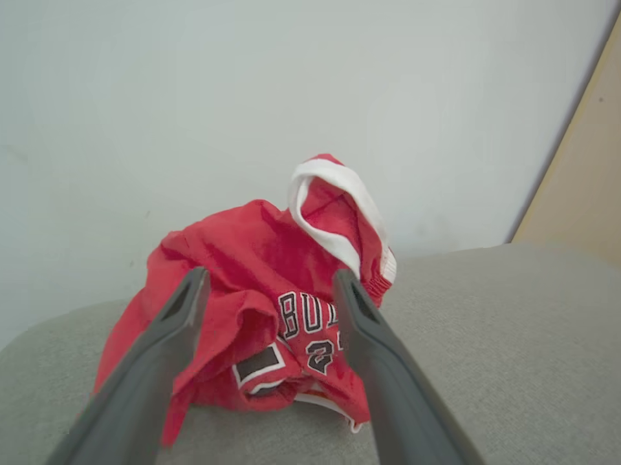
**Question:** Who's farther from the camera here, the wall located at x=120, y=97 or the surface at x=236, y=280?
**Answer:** Between the surface at x=236, y=280 and the wall located at x=120, y=97, the one that lies farther from the camera is the wall located at x=120, y=97.

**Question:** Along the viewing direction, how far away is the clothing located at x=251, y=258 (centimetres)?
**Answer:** From where the picture was taken, the clothing located at x=251, y=258 is about 16.5 centimetres away.

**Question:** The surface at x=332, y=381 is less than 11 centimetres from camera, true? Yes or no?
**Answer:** no

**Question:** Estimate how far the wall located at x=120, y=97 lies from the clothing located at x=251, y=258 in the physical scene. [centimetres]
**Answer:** The clothing located at x=251, y=258 and the wall located at x=120, y=97 are 37.7 centimetres apart.

